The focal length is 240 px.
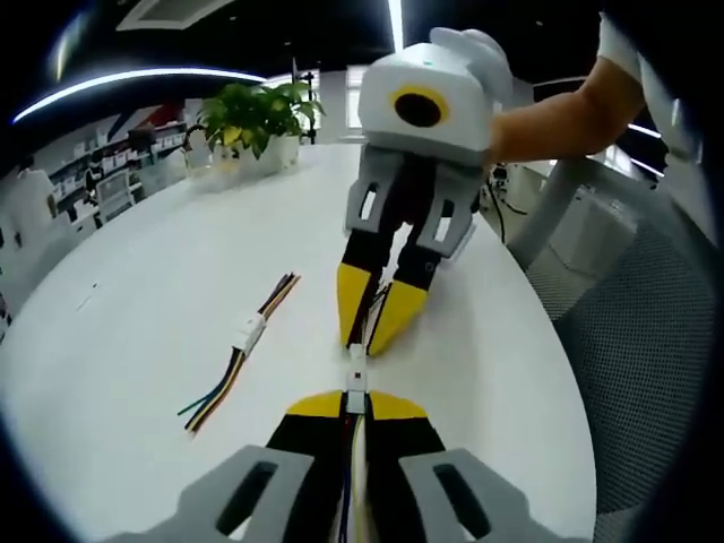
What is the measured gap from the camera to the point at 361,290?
0.457ft

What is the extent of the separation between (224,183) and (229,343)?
57.4 centimetres

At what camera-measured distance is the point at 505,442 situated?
9.4 cm

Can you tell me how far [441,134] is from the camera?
10.2 centimetres

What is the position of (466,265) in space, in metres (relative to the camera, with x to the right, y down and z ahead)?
(0.118, -0.017, 0.242)

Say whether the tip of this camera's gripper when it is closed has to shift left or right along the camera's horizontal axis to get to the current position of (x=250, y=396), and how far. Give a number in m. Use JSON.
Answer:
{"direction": "left", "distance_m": 0.063}

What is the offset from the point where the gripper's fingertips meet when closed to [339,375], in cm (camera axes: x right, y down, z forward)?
(-0.9, 0.8, 1.5)

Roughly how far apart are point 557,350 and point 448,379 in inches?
4.39

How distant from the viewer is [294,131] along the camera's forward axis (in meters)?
0.599

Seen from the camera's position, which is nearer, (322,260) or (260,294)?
(260,294)

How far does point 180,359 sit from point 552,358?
0.292 m

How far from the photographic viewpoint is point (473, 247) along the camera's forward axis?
0.277m

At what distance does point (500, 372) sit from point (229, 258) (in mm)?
289

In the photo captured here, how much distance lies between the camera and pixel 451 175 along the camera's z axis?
129mm

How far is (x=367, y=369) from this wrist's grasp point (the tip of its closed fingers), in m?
0.021

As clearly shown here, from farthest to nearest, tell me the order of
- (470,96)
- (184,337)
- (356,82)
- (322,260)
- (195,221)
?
(356,82), (195,221), (322,260), (184,337), (470,96)

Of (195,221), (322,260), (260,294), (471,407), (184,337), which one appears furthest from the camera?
(195,221)

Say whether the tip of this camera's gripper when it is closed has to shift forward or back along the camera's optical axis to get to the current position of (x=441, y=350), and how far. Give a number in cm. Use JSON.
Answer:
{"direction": "forward", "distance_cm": 3.0}

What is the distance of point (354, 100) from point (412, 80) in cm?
555.2

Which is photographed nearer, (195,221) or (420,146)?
(420,146)

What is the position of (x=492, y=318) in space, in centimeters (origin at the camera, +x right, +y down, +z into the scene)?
(11.4, 3.2, 17.8)

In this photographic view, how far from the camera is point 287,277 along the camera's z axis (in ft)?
0.712

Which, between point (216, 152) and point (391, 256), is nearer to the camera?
point (391, 256)

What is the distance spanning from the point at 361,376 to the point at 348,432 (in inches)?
1.46

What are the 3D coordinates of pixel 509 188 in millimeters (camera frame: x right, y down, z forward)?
(2348, -1439, 2958)

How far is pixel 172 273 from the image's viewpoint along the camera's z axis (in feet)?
0.742

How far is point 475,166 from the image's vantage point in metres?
0.122
